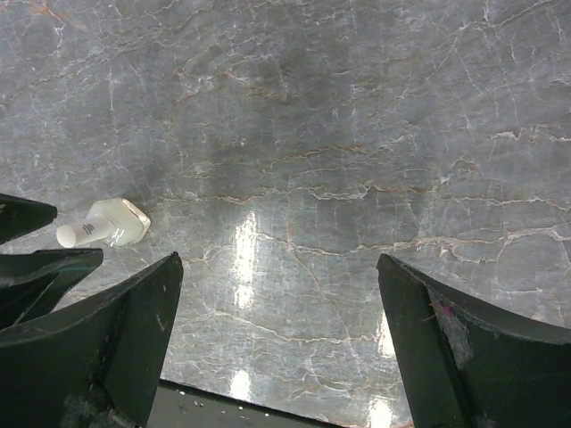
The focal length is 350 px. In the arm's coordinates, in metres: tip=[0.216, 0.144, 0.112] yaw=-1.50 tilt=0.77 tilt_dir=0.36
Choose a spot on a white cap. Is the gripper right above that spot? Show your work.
White cap: at (92, 229)
Spot straight below the gripper: (318, 224)
Gap right in the picture ≈ -0.141 m
Gap up in the picture ≈ 0.000 m
Picture right, in the arm's axes = (cos(yaw), sin(yaw)) = (cos(-1.50), sin(-1.50)) = (0.071, -0.997)
Picture up, in the arm's axes = (-sin(yaw), cos(yaw)) = (0.997, 0.071)
Move = gap right · picture right + gap up · picture up = -0.141 · (0.071, -0.997) + 0.000 · (0.997, 0.071) = (-0.010, 0.141) m
Goal = tip + move = (0.216, 0.144) + (-0.010, 0.141) = (0.206, 0.285) m
Length of the move = √((-0.010)² + 0.141²) = 0.141 m
Lined up (within 0.02 m)? 0.141 ≥ 0.02, so no
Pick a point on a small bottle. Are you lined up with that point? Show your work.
Small bottle: at (113, 222)
Spot straight below the gripper: (318, 224)
Gap right in the picture ≈ -0.141 m
Gap up in the picture ≈ 0.001 m
Picture right, in the arm's axes = (cos(yaw), sin(yaw)) = (cos(-1.50), sin(-1.50)) = (0.071, -0.997)
Picture up, in the arm's axes = (-sin(yaw), cos(yaw)) = (0.997, 0.071)
Move = gap right · picture right + gap up · picture up = -0.141 · (0.071, -0.997) + 0.001 · (0.997, 0.071) = (-0.009, 0.141) m
Goal = tip + move = (0.216, 0.144) + (-0.009, 0.141) = (0.207, 0.285) m
Length of the move = √((-0.009)² + 0.141²) = 0.141 m
Lined up (within 0.02 m)? 0.141 ≥ 0.02, so no
